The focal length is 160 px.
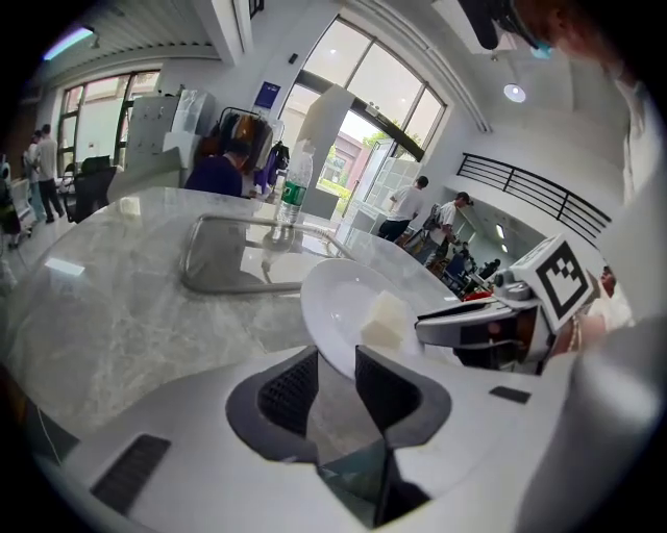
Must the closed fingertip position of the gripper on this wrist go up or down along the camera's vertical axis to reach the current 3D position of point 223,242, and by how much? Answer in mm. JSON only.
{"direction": "up", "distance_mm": 98}

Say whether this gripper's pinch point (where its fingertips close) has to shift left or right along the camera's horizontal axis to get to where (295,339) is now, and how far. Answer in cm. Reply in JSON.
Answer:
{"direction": "left", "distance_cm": 5.5}

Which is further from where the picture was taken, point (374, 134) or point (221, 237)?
point (374, 134)

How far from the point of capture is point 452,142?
3071mm

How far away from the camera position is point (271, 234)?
360mm

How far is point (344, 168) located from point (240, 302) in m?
4.225

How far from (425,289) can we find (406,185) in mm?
2740

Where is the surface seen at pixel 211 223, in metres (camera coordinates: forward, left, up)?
(0.293, 0.280, 0.095)

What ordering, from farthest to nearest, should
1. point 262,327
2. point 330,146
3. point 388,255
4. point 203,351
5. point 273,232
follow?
point 330,146 > point 388,255 > point 273,232 > point 262,327 > point 203,351

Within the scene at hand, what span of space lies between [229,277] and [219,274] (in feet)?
0.055

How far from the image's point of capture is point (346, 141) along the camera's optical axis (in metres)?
3.144

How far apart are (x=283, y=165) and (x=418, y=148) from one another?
3.476 meters

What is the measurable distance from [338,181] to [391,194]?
1.512 meters

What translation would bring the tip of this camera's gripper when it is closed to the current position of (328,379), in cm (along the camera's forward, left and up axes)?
(2.9, 1.4, -6.3)

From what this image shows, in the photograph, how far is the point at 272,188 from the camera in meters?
2.607

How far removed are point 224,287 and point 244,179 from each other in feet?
9.761

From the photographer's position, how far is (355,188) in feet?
13.074

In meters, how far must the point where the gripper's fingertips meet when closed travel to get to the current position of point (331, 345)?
0.012

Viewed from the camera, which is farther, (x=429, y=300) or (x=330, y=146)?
(x=330, y=146)

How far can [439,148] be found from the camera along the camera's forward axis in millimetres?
3127

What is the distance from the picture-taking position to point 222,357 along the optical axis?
11.9 cm

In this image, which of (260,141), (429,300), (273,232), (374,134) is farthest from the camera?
(374,134)

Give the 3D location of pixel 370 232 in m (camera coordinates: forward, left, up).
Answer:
(2.808, -0.651, 0.601)

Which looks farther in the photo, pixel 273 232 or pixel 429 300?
pixel 429 300

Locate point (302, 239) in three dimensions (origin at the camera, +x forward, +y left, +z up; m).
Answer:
(0.403, 0.085, 0.067)

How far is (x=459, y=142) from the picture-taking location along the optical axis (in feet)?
10.134

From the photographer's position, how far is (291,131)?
2.480 metres
